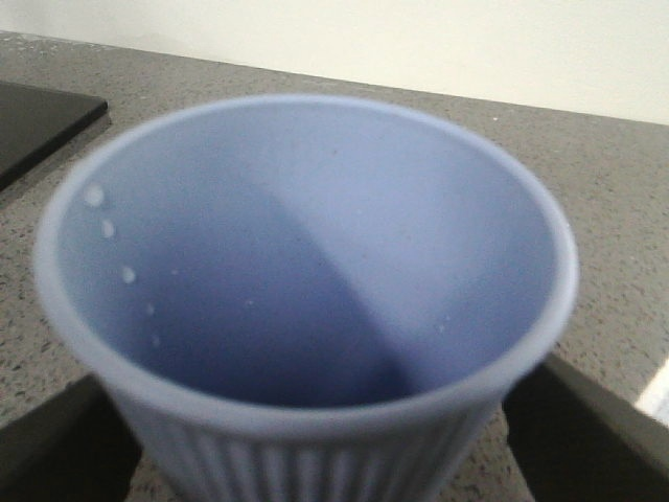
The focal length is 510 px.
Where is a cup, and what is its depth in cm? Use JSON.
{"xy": [305, 287], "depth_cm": 13.0}
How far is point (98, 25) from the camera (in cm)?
41.2
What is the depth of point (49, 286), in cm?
6.7
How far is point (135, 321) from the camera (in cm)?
9.6
